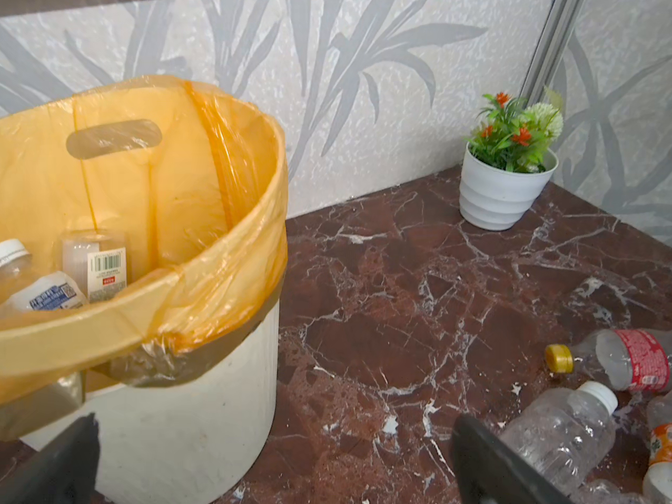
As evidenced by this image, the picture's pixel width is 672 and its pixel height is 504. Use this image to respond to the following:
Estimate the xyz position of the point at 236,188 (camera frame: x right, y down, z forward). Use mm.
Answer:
(-96, -57, 326)

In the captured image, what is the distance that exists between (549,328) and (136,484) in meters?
0.51

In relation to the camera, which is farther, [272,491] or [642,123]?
[642,123]

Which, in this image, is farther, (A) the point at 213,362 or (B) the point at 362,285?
(B) the point at 362,285

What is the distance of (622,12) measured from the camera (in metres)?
0.67

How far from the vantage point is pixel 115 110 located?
0.30 metres

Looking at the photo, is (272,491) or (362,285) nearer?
(272,491)

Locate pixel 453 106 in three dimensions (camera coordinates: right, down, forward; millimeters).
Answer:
(226, -273, 749)

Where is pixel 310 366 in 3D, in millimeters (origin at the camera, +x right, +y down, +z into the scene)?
(-35, 134, 453)

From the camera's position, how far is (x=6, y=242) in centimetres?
24.4

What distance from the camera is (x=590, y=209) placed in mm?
730

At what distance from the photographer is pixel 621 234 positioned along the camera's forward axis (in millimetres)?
681

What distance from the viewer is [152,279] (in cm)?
14.1

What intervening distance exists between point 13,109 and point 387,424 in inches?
22.28

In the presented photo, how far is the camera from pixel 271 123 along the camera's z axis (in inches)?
9.75

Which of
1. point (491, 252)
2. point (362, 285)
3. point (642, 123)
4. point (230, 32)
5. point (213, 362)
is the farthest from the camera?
point (642, 123)

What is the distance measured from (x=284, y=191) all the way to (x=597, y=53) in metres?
0.76

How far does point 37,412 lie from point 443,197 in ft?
2.29

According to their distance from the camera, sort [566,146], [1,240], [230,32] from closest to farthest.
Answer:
[1,240] < [230,32] < [566,146]

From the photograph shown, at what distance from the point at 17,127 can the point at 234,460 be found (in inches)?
13.01

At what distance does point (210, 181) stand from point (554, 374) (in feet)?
1.49

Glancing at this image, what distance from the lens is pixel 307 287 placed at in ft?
1.78

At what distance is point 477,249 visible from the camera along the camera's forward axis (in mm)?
631
